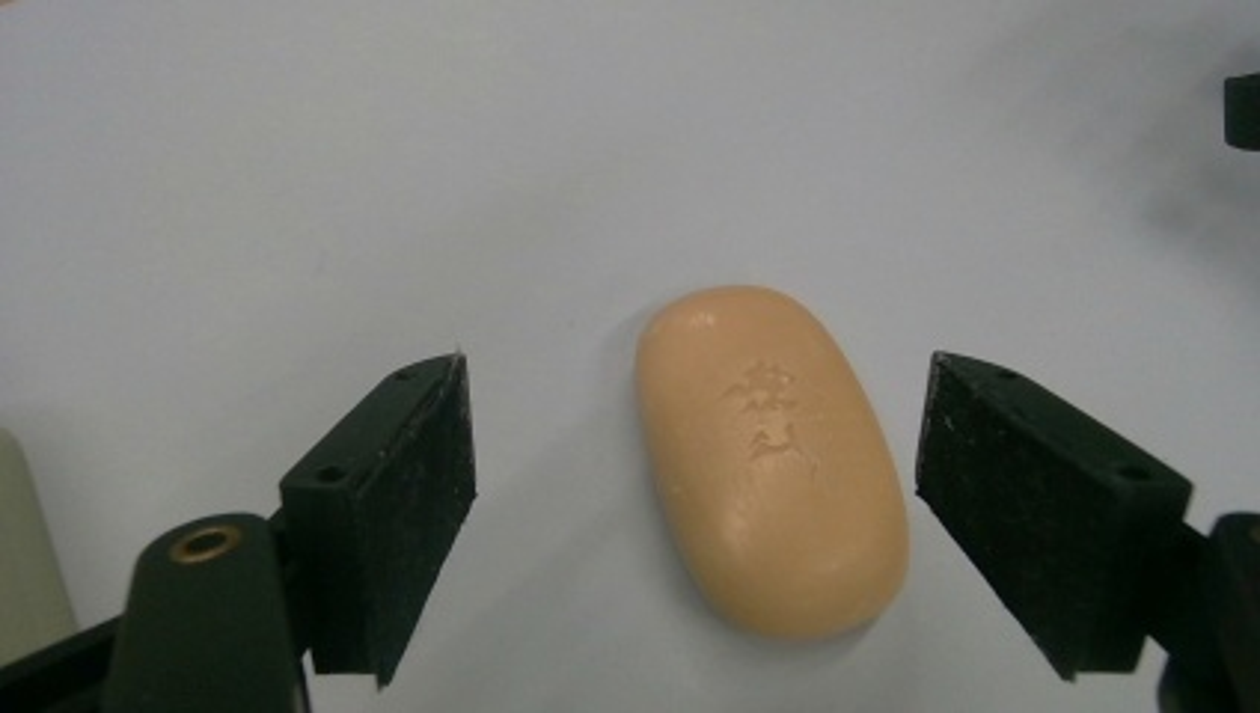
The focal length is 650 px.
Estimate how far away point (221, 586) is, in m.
0.06
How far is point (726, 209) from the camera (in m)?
0.22
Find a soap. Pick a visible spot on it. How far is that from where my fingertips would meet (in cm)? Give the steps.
Where the fingertips would meet: at (685, 399), depth ≈ 11.4 cm
Soap: at (771, 456), depth ≈ 14.6 cm
Ahead = object depth - fingertip depth = 14.6 - 11.4 = 3.2 cm
Right of the fingertips ≈ 2.2 cm
Down from the fingertips ≈ 1.5 cm
Total distance = sqrt(ahead^2 + right^2 + down^2) = sqrt(3.2^2 + 2.2^2 + 1.5^2) = 4.2 cm
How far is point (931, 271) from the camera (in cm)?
20.7
